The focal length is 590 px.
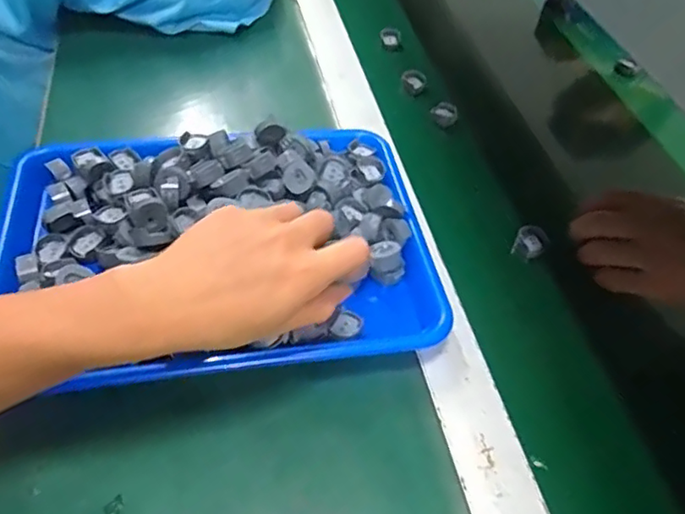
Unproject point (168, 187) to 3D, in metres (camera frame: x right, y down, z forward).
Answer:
(-0.137, -0.055, 0.460)

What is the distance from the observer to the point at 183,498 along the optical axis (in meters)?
0.36

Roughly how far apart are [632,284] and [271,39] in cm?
51.4

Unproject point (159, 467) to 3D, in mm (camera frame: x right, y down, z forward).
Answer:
(-114, 131, 366)

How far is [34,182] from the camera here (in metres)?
0.51

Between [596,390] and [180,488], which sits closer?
[180,488]

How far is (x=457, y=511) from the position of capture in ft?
1.20

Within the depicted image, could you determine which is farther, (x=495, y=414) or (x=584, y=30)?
(x=584, y=30)

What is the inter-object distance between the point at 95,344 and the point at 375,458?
190 mm

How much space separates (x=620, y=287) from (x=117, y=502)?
0.39 m

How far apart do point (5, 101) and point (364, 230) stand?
55.1 cm

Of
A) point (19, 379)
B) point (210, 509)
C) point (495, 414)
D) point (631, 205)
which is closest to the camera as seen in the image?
point (19, 379)

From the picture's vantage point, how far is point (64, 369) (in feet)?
1.00

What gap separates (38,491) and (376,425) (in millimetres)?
212

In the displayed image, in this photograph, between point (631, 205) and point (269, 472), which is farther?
point (631, 205)

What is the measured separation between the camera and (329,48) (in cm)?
71.9

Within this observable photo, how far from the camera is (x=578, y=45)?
904mm

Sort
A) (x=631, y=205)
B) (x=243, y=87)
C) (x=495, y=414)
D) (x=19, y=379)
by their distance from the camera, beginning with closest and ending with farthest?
(x=19, y=379) < (x=495, y=414) < (x=631, y=205) < (x=243, y=87)

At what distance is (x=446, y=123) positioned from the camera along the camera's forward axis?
65.8cm

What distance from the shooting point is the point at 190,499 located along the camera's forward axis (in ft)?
1.18

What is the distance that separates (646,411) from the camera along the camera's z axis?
56.4cm

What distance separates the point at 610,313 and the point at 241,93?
18.46 inches

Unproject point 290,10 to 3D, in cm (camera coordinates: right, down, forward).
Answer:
(-7.0, -33.1, 78.7)
